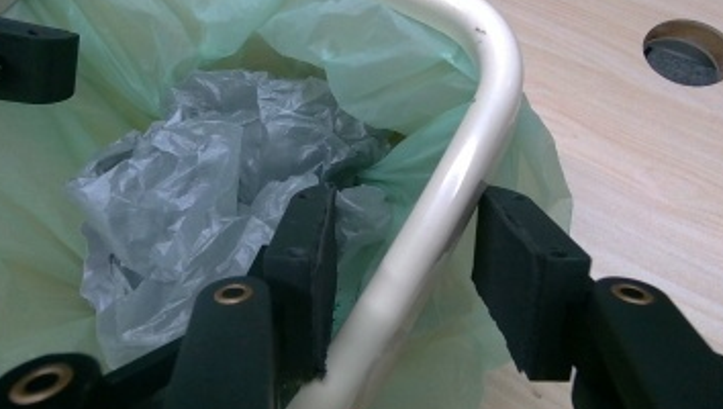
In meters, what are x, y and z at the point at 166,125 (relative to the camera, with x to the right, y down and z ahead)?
(-0.057, -0.023, 0.130)

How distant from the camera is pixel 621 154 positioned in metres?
0.24

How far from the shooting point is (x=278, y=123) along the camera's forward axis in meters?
0.13

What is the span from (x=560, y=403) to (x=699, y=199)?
0.422ft

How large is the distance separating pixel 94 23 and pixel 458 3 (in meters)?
0.13

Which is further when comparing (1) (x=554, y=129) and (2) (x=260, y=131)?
(1) (x=554, y=129)

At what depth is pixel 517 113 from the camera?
0.290ft

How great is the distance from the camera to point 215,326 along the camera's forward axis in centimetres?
6.1

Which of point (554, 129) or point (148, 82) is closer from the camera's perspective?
point (148, 82)

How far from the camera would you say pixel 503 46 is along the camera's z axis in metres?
0.09

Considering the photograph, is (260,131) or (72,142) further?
(72,142)

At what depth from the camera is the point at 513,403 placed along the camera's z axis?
0.20m

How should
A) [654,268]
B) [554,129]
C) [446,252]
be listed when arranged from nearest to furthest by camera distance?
1. [446,252]
2. [654,268]
3. [554,129]

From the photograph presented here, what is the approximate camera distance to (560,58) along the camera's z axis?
10.54 inches

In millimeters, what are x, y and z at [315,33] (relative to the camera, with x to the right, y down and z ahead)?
(-13, -50, 128)

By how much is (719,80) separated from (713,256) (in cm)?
11.0

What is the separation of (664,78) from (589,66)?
0.140 feet

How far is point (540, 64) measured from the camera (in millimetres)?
268

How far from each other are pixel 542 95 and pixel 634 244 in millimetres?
98

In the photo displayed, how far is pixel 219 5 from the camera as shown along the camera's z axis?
13.9 cm

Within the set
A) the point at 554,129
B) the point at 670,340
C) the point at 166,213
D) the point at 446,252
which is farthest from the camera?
the point at 554,129

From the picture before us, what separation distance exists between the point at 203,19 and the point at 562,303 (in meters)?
0.14

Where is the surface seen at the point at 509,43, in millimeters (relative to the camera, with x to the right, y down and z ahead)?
(31, -34, 92)
